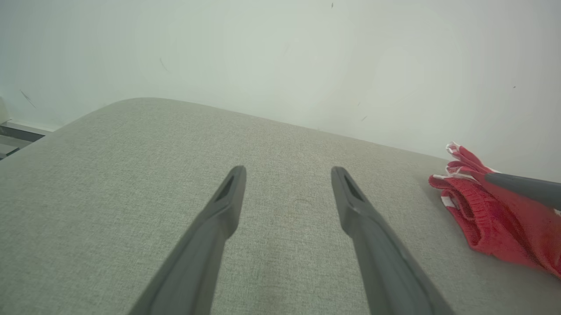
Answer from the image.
Pixel [449, 134] and the garment at [495, 218]: which is further from the camera?
Pixel [449, 134].
Pixel [403, 65] and pixel [133, 255]: which is further from the camera?
Pixel [403, 65].
Pixel [372, 144] and pixel [60, 295]: which is further from the camera?
Pixel [372, 144].
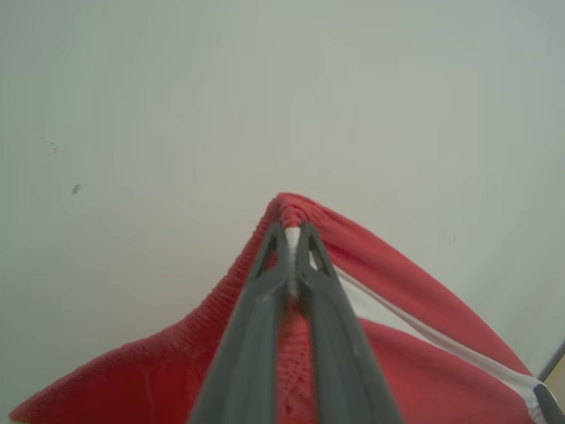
The pale wall at [129, 111] and pixel [255, 112]: which is further from the camera?
Pixel [255, 112].
Pixel [266, 46] and pixel [100, 200]: which is further from the camera?
Pixel [266, 46].
Pixel [10, 239] and pixel [113, 298]: which is further from the camera?
Pixel [113, 298].
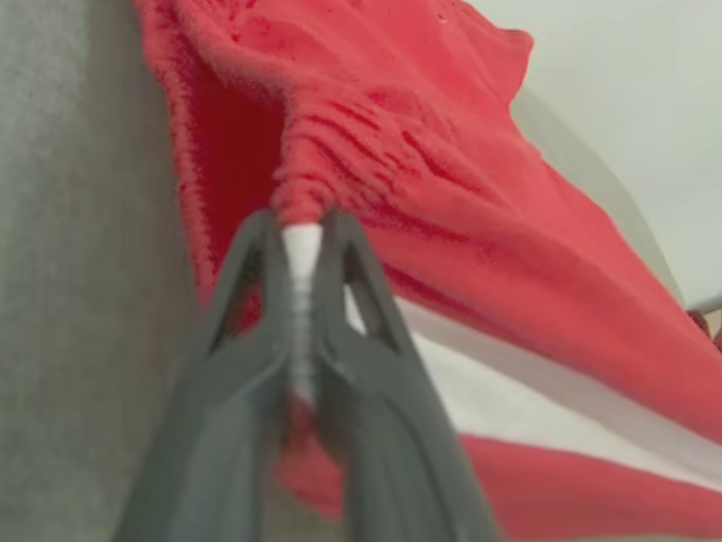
Pixel [133, 212] and pixel [78, 357]: which is further from the camera?
Pixel [133, 212].
Pixel [306, 45] and pixel [601, 78]: which is further from the camera?
Pixel [601, 78].
Pixel [139, 249] and pixel [35, 361]: which is further from the camera?
Pixel [139, 249].
